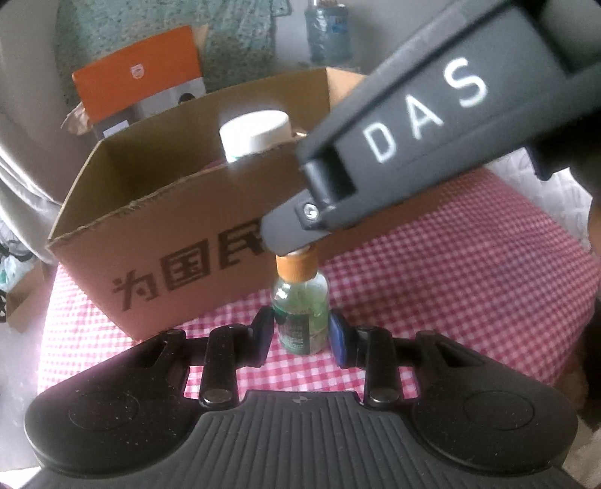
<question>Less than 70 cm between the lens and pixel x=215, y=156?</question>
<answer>yes</answer>
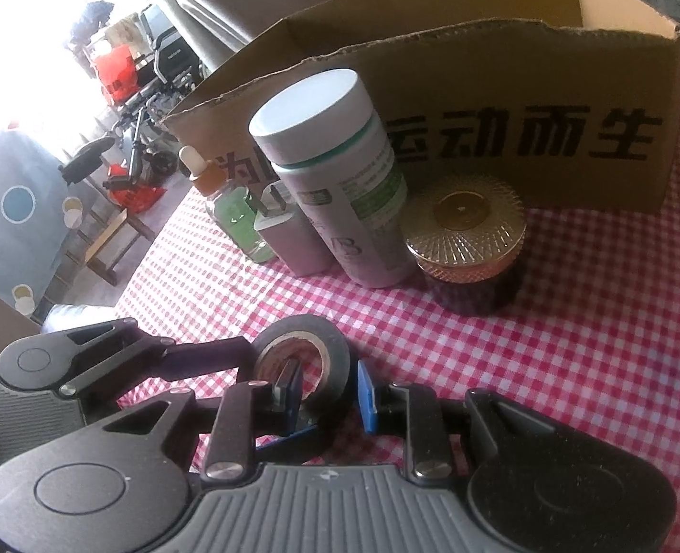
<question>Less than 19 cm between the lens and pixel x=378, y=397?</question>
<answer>yes</answer>
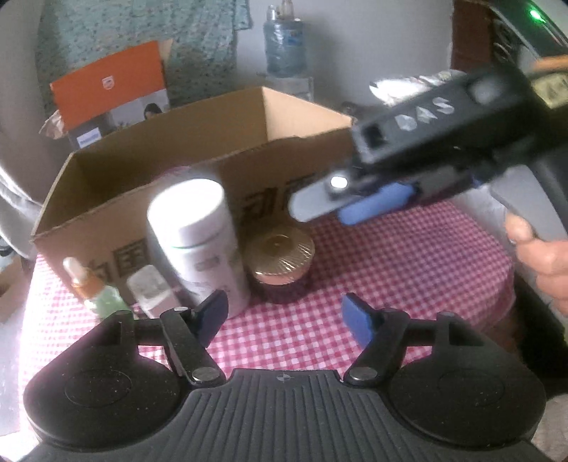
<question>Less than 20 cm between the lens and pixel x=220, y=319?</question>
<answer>yes</answer>
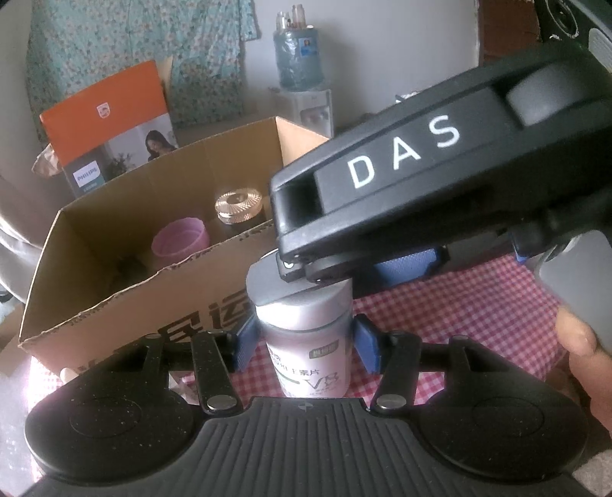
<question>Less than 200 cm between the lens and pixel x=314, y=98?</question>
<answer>yes</answer>
